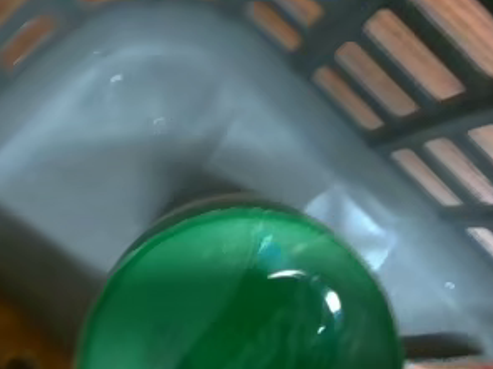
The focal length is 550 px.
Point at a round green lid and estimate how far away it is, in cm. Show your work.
Location: (241, 354)
Opposite edges: (79, 350), (400, 350)
Span in the image = 400 − 79 = 321 px
Actual span ≈ 6.3 cm
Distance = focal length × actual span ÷ span in the image = 550 × 6.3 ÷ 321 = 10.8 cm
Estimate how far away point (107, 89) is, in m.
0.184
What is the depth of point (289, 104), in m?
0.188
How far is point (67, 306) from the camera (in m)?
0.185
